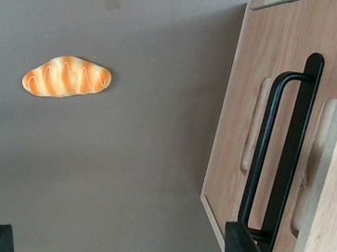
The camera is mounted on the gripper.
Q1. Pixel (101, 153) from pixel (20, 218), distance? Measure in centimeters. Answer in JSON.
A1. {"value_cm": 18.5}

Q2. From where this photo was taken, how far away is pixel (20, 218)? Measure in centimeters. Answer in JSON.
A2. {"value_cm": 62.0}

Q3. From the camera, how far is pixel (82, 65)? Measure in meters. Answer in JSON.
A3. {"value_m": 0.541}

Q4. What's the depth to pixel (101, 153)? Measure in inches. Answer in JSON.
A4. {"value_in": 23.8}

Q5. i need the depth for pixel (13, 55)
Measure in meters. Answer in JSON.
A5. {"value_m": 0.555}

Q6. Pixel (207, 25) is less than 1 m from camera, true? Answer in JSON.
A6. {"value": true}

